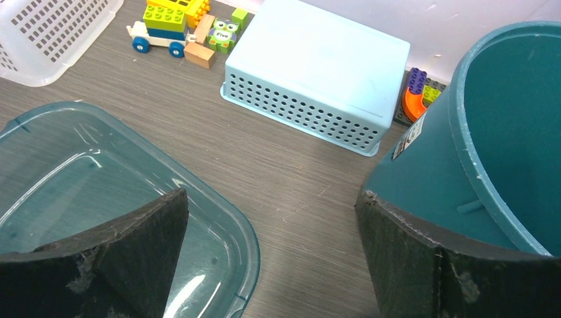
Does point [268, 294] fall at a range of less than 10 inches from the camera? Return a boolean. -> False
Does point [48, 53] sit beyond the 40 inches mark from the camera? Return a boolean. -> False
Between point [398, 30] and point [343, 67], how far is it, in inches? Answer in a sentence. -> Measured in 3D, the distance from point [343, 67] to point [398, 30] is 7.4 inches.
Say which is more distant from the camera: point [343, 67] or point [398, 30]. Answer in a sentence. -> Of point [343, 67] and point [398, 30], the more distant from the viewpoint is point [398, 30].
How far into the scene is point [61, 269], counting from the camera, in inches? Tell me briefly. -> Point [61, 269] is at a depth of 2.4 inches.
